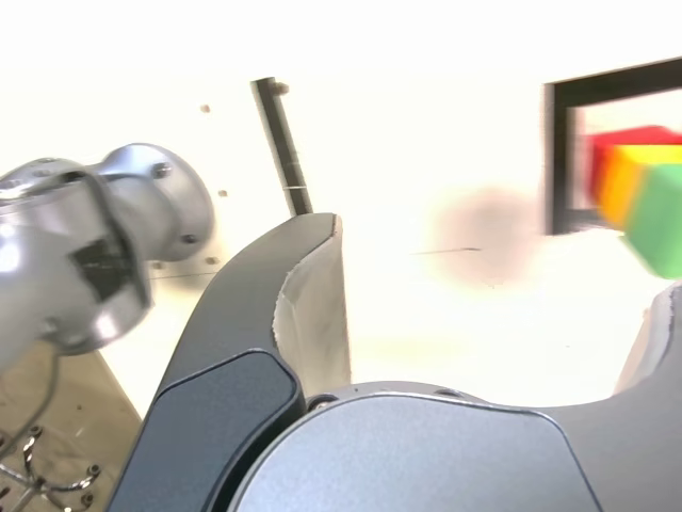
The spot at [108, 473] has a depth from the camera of 228 centimetres.
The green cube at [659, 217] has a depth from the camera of 19 centimetres.
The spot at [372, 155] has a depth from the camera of 30 centimetres.
